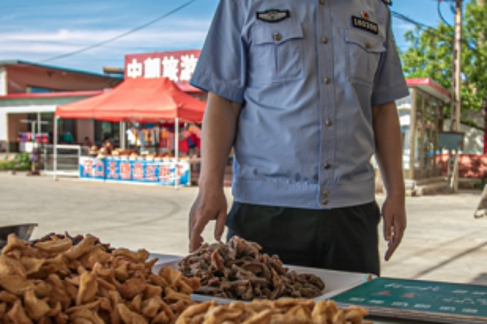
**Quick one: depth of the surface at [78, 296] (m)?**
About 1.19 m.

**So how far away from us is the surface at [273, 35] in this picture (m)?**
About 1.81 m.

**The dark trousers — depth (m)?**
About 1.84 m.

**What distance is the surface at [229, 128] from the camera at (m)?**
About 1.87 m.

